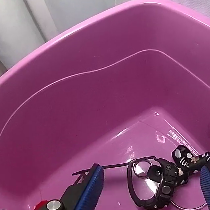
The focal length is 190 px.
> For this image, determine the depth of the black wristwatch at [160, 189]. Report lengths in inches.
8.0 in.
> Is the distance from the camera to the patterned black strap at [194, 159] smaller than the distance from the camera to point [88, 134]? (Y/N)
Y.
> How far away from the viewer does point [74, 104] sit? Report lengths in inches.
9.4 in.
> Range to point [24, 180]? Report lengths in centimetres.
26.5 cm.
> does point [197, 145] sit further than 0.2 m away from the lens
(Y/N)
Y.
